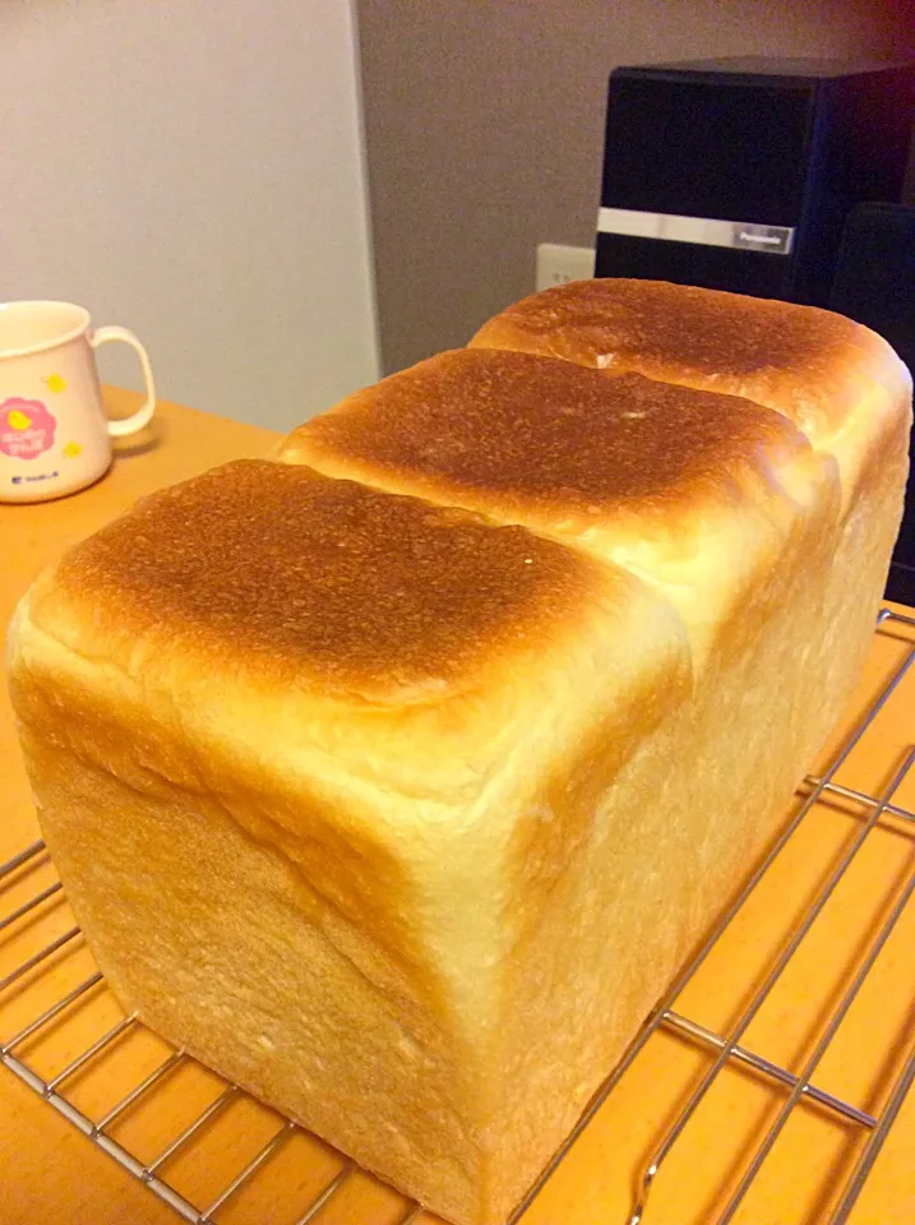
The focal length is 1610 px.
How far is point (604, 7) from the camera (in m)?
0.849
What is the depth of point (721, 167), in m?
0.696
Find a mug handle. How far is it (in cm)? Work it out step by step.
Position in the image: (147, 379)
Edges: (118, 327), (139, 429)
Size in the image = sqrt((139 - 118)**2 + (429 - 327)**2) = 104 px
Physical size ~ 5.0 cm
Depth = focal length * physical size / size in the image = 1610 * 5.0 / 104 = 77.4 cm
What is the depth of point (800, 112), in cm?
66.1
